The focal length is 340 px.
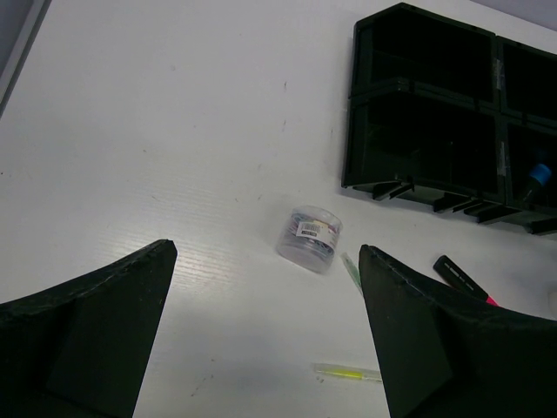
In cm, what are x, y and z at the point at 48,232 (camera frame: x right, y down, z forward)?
(-23.5, 2.0, 34.5)

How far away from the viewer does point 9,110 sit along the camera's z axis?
1.200 feet

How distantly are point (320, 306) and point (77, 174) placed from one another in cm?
30.4

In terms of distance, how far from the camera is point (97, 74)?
397 millimetres

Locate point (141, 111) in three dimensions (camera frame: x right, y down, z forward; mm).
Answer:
(-161, -119, 398)

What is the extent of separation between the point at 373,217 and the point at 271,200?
0.132 m

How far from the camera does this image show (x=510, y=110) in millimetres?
422

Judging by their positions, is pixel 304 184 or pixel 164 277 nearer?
pixel 164 277

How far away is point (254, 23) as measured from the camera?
1.520 feet

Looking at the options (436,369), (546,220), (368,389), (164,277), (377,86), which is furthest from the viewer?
(546,220)

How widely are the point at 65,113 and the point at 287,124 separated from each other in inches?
10.09

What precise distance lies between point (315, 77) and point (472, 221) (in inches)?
11.43

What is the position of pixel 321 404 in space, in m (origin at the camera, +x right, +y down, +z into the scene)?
(0.046, 0.206, 0.364)

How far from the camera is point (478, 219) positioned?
1.522 ft

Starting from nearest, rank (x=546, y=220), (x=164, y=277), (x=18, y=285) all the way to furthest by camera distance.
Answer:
(x=164, y=277) < (x=18, y=285) < (x=546, y=220)

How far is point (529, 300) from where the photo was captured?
45.3cm

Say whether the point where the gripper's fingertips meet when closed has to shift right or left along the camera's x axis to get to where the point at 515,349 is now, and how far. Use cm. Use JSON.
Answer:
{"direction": "right", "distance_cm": 4.3}

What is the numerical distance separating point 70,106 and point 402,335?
42.1 centimetres

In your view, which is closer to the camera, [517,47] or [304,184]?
[304,184]

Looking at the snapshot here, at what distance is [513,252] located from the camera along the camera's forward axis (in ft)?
1.532

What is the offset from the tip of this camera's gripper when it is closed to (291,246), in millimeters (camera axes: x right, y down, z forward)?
(20, 19, 208)

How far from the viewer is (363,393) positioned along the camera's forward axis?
376 mm

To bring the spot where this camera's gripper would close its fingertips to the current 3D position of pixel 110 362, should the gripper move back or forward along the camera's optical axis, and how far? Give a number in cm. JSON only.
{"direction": "back", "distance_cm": 5.4}

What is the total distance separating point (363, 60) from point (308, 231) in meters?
0.247

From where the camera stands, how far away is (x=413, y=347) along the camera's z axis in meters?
0.091

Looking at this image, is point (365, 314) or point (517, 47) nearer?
point (365, 314)

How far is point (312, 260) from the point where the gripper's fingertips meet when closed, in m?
0.219
